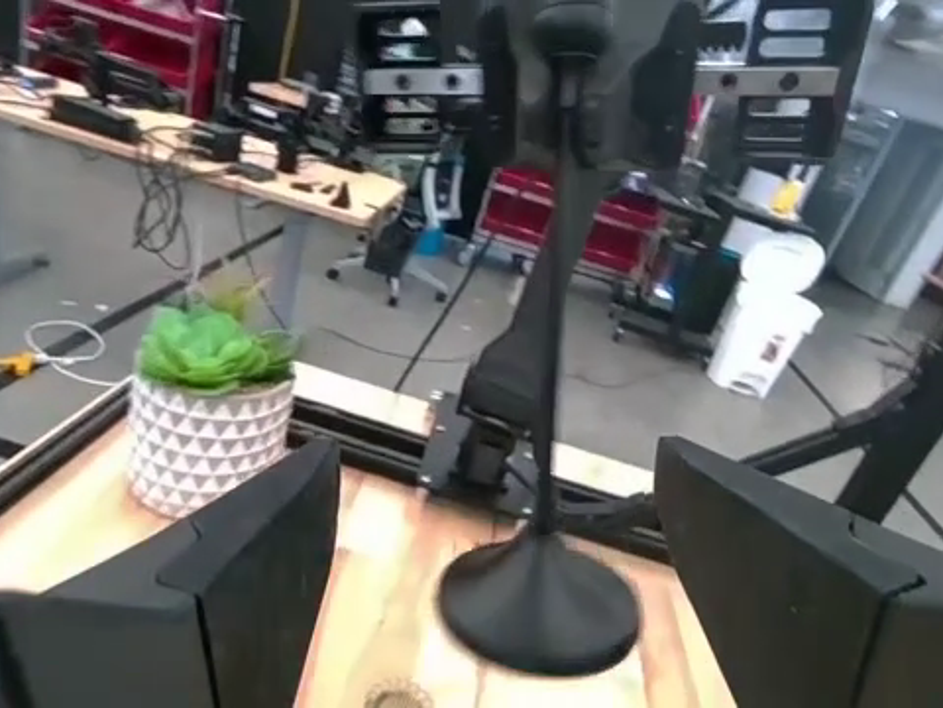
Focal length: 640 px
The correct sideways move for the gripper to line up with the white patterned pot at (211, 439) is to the left.
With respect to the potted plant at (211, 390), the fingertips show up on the right side of the frame.
